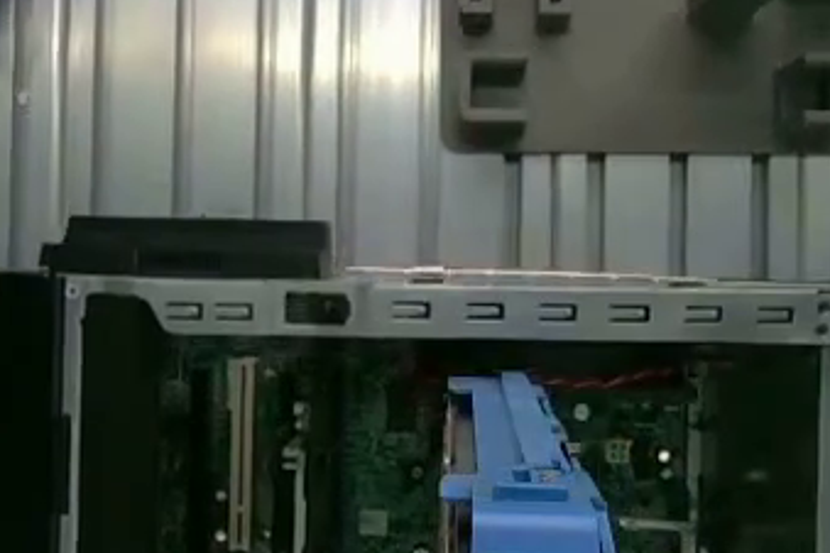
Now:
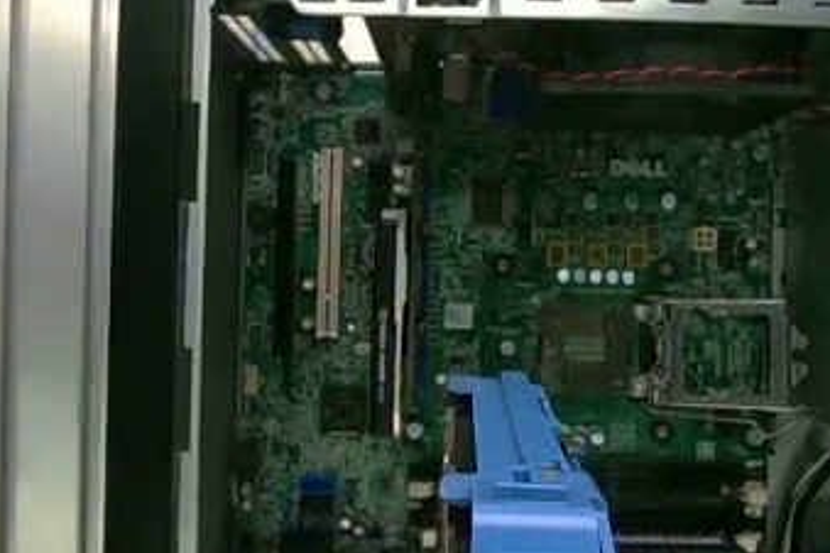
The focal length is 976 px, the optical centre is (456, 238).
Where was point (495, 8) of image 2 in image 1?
[363, 326]
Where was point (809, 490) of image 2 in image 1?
out of view
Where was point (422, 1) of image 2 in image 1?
[290, 318]
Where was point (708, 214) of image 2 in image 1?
[623, 420]
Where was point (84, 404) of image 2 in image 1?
out of view
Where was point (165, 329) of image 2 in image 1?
out of view
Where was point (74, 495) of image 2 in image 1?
out of view
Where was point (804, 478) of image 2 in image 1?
out of view
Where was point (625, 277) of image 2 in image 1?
hidden
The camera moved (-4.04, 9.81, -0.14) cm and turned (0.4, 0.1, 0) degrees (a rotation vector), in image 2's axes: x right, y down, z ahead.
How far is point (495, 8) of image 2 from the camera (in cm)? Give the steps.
Same point in image 1: (363, 326)
Lens distortion: small
Corrected for the turn = (363, 326) rotated by (-0.4, -0.1, 0) degrees = (361, 333)
Shift in y = 333 - 8 = 325 px
Pixels from centre = 333 - 238 = 95 px
Depth = (focal length * move down - pixels from centre * move ahead) / shift = (976 * 9.81 - 95 * (-0.14)) / 325 = (9574.56 - (-13.3)) / 325 = 9587.86 / 325 = 29.5 cm
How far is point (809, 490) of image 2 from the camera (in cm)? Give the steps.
Same point in image 1: out of view, so can't triangulate
Estimated depth ≈ 43.8 cm
